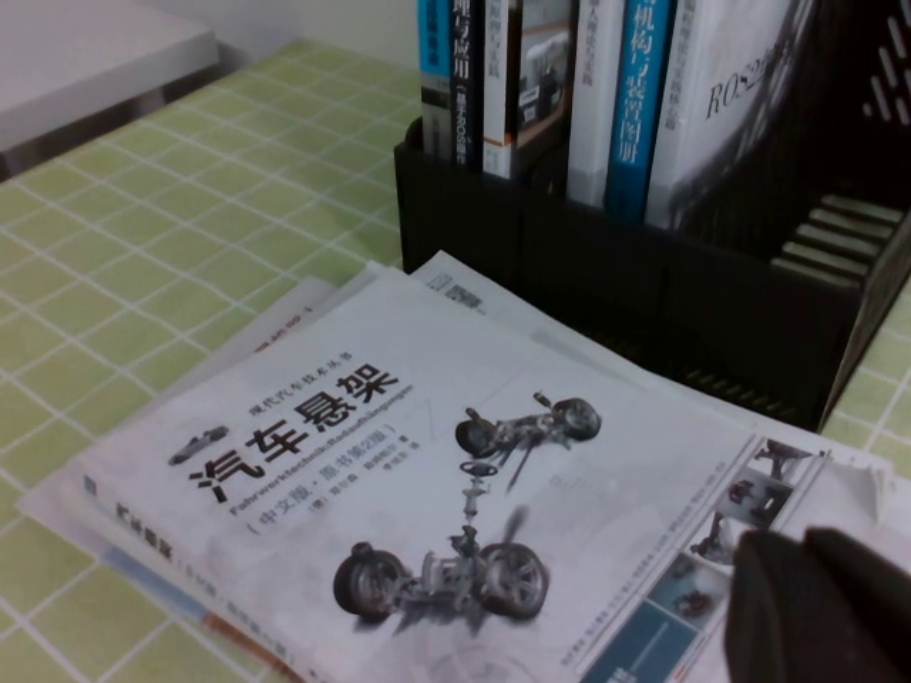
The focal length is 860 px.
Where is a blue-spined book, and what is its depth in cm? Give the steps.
Position in the image: (644, 120)
Opposite edges: (617, 105), (659, 111)
Apparent size = sqrt((659 - 617)^2 + (111 - 105)^2) = 42 px
True size: about 2.1 cm
Depth = focal length * true size / apparent size = 860 * 2.1 / 42 = 43.0 cm
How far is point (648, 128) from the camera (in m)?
0.430
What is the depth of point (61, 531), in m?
0.379
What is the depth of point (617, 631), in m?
0.283
